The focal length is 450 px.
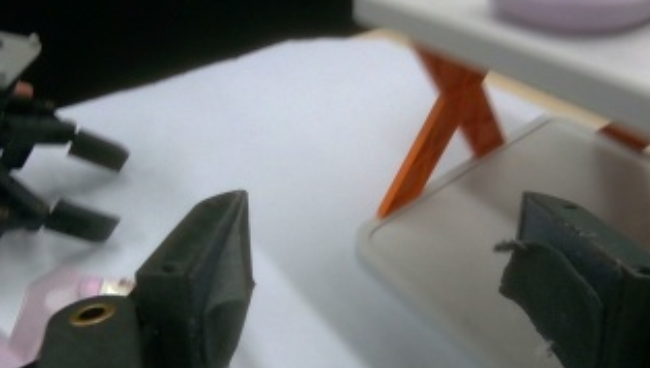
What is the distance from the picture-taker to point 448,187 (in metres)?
0.341

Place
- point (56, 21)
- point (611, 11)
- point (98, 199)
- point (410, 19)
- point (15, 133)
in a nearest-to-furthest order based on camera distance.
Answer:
1. point (611, 11)
2. point (410, 19)
3. point (15, 133)
4. point (98, 199)
5. point (56, 21)

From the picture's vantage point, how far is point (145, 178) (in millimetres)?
384

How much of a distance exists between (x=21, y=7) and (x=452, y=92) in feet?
1.660

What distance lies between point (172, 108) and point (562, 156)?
37.1 centimetres

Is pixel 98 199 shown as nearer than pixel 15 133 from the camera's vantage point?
No

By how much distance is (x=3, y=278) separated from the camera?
0.306m

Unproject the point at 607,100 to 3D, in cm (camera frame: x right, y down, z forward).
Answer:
(8.4, -2.5, 13.0)

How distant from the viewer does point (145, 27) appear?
23.28 inches

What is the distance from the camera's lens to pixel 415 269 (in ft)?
0.932

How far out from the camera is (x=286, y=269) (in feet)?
0.986

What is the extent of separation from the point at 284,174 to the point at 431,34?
223 mm

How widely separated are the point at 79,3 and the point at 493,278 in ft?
1.806

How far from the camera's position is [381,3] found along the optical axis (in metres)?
0.187

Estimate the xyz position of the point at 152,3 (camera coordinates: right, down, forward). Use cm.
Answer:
(-21.8, -22.9, 57.8)

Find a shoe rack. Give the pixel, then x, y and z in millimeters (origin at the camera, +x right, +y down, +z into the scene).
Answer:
(566, 67), at (75, -36, 136)

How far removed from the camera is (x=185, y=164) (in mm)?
396

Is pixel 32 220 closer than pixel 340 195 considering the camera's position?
Yes
